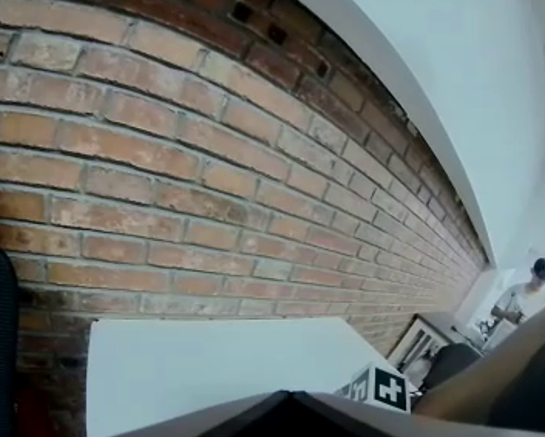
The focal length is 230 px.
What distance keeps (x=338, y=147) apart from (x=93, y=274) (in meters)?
0.596

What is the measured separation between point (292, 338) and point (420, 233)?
751 mm

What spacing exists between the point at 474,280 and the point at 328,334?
8.459ft

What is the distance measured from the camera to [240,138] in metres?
0.449

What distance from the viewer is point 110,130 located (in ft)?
1.109

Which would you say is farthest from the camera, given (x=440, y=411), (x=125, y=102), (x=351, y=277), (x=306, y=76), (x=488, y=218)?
(x=488, y=218)

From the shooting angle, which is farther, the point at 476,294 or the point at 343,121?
the point at 476,294

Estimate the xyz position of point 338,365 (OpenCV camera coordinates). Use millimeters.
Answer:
(183, 392, 533)

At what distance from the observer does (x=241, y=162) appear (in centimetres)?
46.6

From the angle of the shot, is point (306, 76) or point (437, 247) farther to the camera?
point (437, 247)

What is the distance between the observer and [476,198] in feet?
2.632

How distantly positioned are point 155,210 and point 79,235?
0.142m

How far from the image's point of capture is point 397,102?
0.607 meters

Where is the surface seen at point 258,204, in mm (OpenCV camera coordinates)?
(-30, -30, 512)

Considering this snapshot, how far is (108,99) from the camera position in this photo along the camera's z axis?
32.3 centimetres

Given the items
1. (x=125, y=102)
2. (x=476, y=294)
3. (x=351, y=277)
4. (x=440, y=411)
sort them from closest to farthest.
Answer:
(x=440, y=411) < (x=125, y=102) < (x=351, y=277) < (x=476, y=294)

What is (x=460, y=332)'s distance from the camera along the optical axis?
1.247 meters

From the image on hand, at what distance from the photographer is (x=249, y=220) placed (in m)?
0.513

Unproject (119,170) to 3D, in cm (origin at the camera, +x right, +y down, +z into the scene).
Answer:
(-25.1, -9.0, 36.2)

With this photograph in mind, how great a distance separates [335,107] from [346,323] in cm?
72.4

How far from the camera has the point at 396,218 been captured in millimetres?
790

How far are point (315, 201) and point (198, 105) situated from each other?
33.8 cm

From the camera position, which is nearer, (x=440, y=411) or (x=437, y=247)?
(x=440, y=411)
